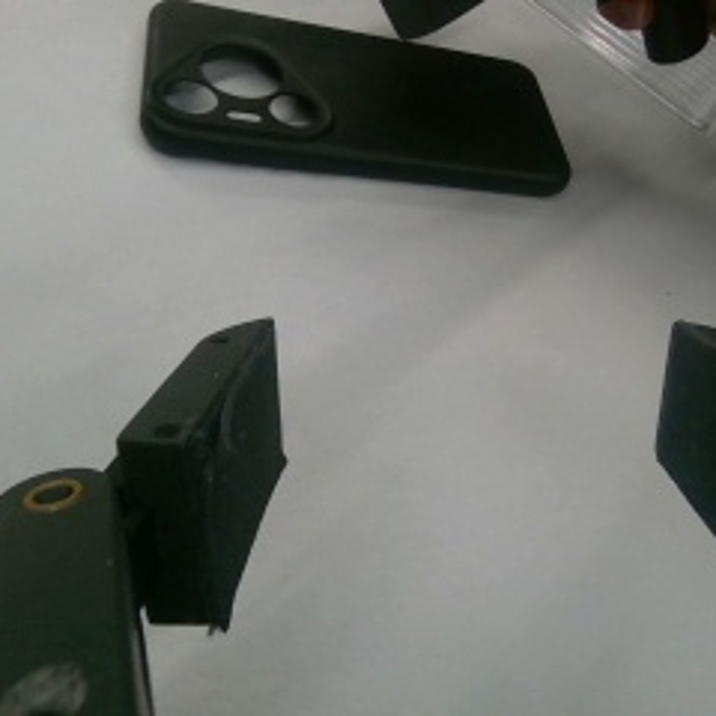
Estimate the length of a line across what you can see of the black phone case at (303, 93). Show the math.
Physical span ≈ 16.0 cm
Edges: (146, 74), (549, 123)
Apparent span = √((549 - 146)² + (123 - 74)²) = 406 px
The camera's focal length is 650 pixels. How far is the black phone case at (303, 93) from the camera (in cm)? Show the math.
Depth = focal length × physical span / apparent span = 650 × 16.0 / 406 = 25.6 cm
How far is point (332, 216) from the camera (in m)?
0.23
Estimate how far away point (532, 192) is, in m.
0.26
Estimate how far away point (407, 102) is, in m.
0.26
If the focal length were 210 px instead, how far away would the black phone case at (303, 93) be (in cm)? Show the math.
Depth = focal length × physical span / apparent span = 210 × 16.0 / 406 = 8.3 cm
